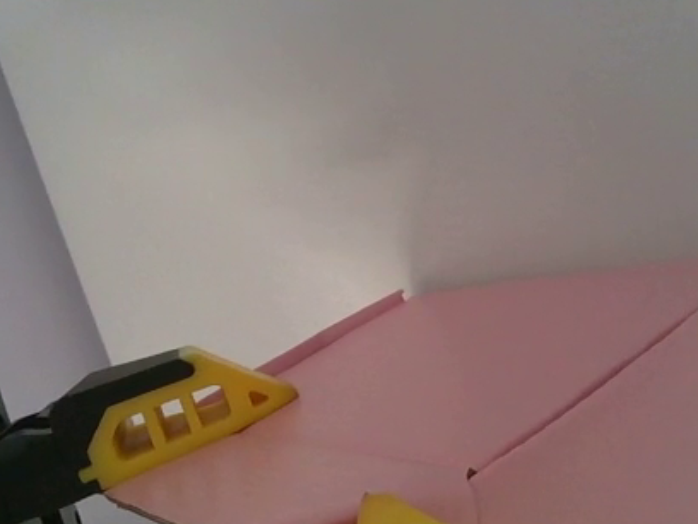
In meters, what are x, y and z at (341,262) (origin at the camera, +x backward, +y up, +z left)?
(-0.305, -0.001, 0.004)

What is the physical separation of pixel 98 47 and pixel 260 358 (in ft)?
0.742

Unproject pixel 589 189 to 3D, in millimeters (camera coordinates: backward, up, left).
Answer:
(-195, 21, -69)

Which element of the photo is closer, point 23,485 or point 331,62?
point 23,485

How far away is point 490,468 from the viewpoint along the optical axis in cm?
10.3

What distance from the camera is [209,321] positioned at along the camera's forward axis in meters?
0.450

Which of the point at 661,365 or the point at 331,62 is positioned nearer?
the point at 661,365

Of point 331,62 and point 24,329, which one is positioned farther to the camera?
point 24,329

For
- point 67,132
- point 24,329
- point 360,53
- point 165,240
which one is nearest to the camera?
point 360,53

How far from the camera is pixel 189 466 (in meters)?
0.161

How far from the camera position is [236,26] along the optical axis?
0.302 metres

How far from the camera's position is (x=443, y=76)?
0.724 ft

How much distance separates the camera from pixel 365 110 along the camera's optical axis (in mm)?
256

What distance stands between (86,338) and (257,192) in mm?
454

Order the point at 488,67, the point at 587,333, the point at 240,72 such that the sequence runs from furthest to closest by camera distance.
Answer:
1. the point at 240,72
2. the point at 488,67
3. the point at 587,333

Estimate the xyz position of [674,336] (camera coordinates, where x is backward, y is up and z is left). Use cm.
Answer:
(-13.0, -1.4, -6.3)

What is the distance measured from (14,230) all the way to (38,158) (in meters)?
0.080

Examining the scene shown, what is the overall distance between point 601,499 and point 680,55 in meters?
0.108

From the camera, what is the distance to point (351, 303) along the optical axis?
31.0 centimetres

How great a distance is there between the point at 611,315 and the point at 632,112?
0.058 metres

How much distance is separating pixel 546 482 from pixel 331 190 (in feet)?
0.647

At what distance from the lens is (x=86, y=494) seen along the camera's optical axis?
0.165 meters

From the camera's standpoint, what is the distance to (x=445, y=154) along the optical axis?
232 millimetres
